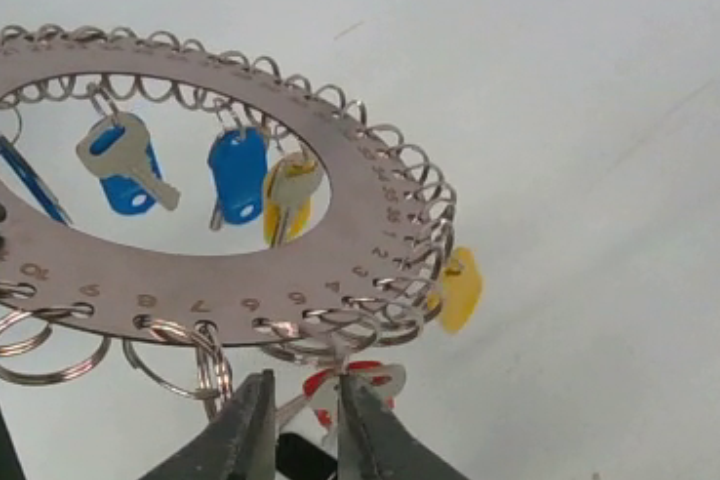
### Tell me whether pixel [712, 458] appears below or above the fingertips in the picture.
below

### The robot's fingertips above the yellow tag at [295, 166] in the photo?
no

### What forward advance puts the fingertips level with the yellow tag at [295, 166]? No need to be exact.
about 4 in

